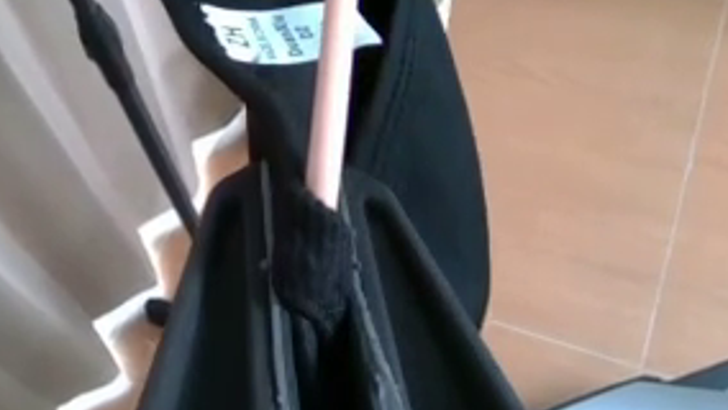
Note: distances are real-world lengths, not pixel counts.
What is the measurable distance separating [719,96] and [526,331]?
0.57 meters

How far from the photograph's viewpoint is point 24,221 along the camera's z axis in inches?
38.88

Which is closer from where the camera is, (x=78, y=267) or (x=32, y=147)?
(x=32, y=147)

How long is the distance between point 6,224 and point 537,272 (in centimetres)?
86.3

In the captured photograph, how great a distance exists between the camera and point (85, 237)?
1155 mm

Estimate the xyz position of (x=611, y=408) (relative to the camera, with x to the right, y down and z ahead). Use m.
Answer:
(0.301, 0.254, 1.079)

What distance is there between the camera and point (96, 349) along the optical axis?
4.251 feet

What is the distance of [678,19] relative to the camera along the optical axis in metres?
1.66

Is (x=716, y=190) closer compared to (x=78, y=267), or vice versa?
(x=78, y=267)

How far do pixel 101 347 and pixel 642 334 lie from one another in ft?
2.83

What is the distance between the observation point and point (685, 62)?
162.1 cm

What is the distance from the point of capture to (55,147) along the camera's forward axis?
39.64 inches

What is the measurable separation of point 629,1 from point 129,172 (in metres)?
1.03

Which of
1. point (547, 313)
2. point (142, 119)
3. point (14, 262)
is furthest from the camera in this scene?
point (547, 313)

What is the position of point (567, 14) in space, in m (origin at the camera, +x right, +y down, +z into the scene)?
(0.382, -0.367, 1.686)

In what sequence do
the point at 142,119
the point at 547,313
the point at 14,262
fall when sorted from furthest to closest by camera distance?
the point at 547,313
the point at 14,262
the point at 142,119

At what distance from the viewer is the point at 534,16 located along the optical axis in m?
1.69

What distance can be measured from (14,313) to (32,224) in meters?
0.13

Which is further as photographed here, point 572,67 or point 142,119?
point 572,67

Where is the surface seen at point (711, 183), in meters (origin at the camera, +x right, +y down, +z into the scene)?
(0.575, -0.035, 1.500)

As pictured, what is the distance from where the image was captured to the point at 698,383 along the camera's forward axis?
111.6 cm

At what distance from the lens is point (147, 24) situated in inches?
44.49

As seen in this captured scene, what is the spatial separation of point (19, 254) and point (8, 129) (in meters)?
0.19
